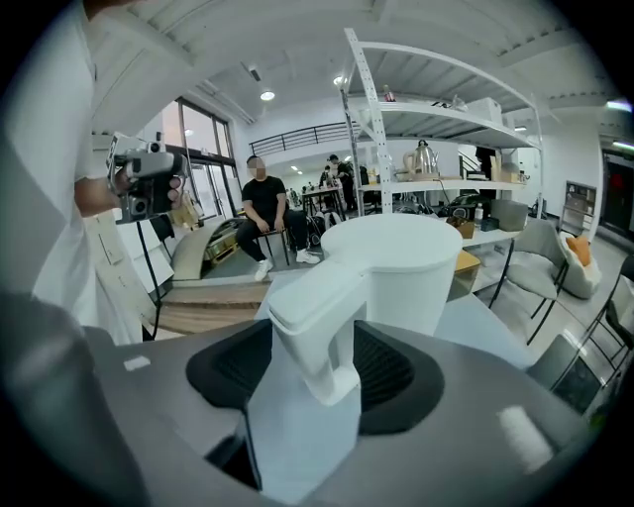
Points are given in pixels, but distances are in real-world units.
Straight-line distance, pixel <337, 138> to pixel <205, 166>: 5.46 meters.
Straight-line distance, pixel <420, 162> to pixel <234, 234>: 3.01 meters.
Straight-line distance, pixel <318, 146> to pixel <200, 149>: 4.77 meters.
As far as I can tell, pixel <200, 149> is 3.44 meters from the camera.
